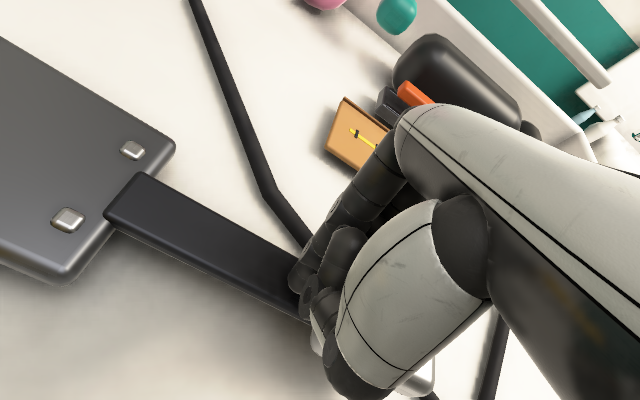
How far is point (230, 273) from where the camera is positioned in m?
0.220

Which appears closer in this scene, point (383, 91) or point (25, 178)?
point (25, 178)

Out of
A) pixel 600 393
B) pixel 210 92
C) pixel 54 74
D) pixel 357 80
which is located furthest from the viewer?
pixel 357 80

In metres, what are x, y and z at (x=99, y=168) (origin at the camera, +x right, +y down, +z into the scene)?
(-0.134, -0.019, 0.209)

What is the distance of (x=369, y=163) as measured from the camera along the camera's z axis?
182mm

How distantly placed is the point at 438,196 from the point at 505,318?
44mm

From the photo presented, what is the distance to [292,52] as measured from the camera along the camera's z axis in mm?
443

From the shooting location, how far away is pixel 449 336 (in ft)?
0.349

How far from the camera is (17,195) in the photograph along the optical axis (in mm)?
180

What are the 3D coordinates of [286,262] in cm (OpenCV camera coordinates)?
(-2.4, 4.5, 24.6)

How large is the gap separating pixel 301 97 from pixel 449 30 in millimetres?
344

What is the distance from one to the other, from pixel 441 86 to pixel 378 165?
1.229 ft

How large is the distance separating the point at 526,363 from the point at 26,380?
464 mm

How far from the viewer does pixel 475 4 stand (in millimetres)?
1573

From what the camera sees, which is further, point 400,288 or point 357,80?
point 357,80

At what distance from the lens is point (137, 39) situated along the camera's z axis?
1.033 ft

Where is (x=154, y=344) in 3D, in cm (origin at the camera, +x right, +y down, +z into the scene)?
(-10.1, 8.8, 21.0)

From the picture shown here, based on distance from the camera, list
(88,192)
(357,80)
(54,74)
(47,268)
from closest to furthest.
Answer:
(47,268)
(88,192)
(54,74)
(357,80)

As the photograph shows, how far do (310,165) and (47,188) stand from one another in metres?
0.224

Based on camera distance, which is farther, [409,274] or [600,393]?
[409,274]

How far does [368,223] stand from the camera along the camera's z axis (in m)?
0.197

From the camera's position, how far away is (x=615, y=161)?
1426 mm

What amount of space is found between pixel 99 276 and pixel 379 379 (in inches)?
7.18
